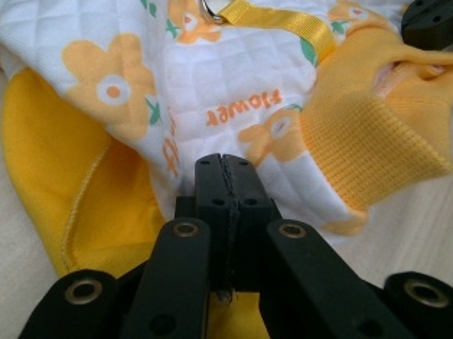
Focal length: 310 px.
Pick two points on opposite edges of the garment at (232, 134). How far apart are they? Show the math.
Actual size ≈ 12.8 cm
Edge pixels: (3, 134), (447, 134)
Size in the image = 447 - 3 = 444 px
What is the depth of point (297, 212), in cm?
9.1
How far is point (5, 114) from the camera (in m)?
0.092
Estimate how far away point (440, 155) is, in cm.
7.6
